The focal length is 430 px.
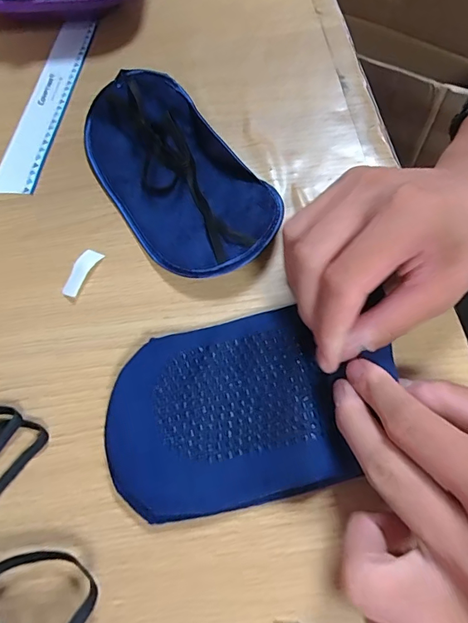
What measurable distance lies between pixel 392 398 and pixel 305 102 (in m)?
0.233

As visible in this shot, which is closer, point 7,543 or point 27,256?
point 7,543

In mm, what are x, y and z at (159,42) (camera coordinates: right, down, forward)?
(-65, -237, 344)

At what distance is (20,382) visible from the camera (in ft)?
0.828

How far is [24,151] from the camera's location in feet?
1.010

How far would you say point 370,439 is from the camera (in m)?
0.191

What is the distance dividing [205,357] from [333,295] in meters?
0.086

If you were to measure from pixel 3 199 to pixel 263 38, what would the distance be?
253mm

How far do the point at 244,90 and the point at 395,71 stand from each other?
40.7cm

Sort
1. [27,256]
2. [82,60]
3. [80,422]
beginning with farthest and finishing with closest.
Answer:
[82,60]
[27,256]
[80,422]

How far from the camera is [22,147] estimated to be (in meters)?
0.309

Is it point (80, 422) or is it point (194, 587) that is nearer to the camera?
point (194, 587)

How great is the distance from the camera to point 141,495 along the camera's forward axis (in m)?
0.219

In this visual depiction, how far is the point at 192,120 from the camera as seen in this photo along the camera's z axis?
0.984ft

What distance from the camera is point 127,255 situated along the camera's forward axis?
276 mm

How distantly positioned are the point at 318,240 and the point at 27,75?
1.026 feet

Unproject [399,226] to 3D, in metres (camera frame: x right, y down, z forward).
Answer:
(0.070, -0.037, 0.178)

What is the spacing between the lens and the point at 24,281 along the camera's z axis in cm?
27.4

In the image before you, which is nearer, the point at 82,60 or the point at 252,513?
the point at 252,513

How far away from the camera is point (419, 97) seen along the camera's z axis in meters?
0.599

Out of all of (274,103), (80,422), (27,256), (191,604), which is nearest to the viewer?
(191,604)

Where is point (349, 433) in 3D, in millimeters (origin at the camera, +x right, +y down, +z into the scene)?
(50, 51, 200)

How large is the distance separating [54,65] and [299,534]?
38.1 centimetres
